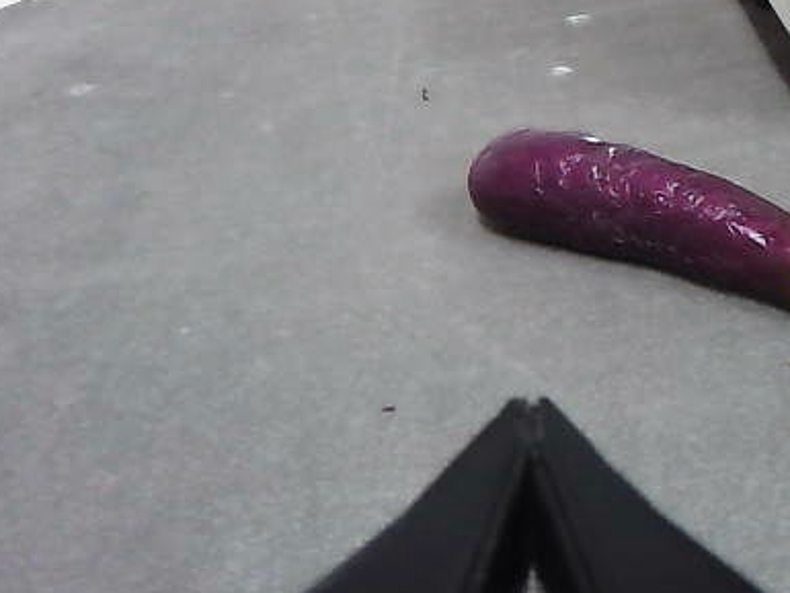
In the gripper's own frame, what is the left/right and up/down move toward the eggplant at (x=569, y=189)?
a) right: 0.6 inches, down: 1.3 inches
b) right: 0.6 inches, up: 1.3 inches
a) right: 0.6 inches, down: 1.3 inches
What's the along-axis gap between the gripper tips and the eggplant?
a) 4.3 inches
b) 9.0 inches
b) 9.0 inches
